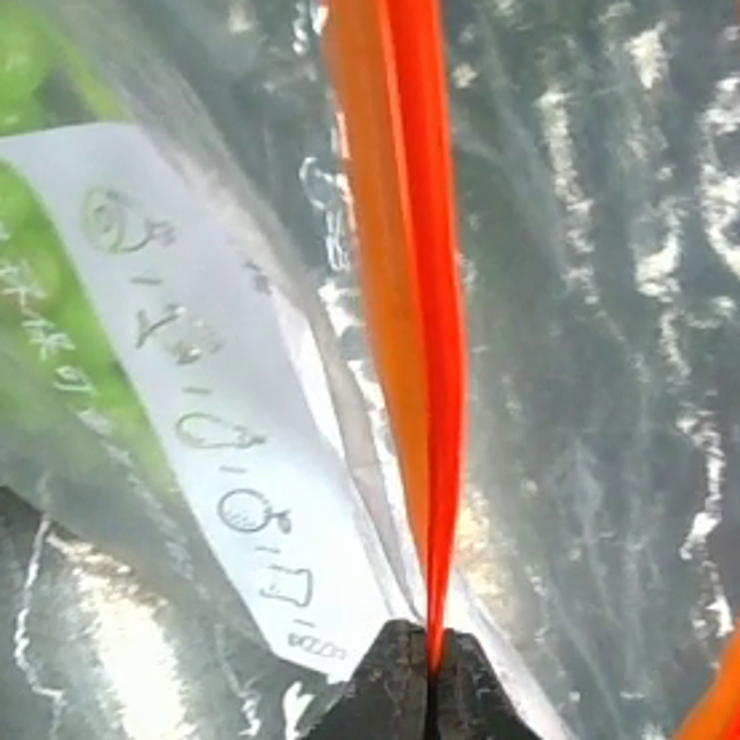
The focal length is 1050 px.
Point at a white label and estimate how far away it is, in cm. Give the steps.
Position in the image: (185, 305)
Opposite edges: (150, 418), (283, 343)
Apparent size = sqrt((283 - 150)^2 + (418 - 343)^2) = 153 px
Actual size: about 4.3 cm
Depth = focal length * actual size / apparent size = 1050 * 4.3 / 153 = 29.5 cm
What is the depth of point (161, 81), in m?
0.291
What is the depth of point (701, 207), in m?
0.396
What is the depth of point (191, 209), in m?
0.293
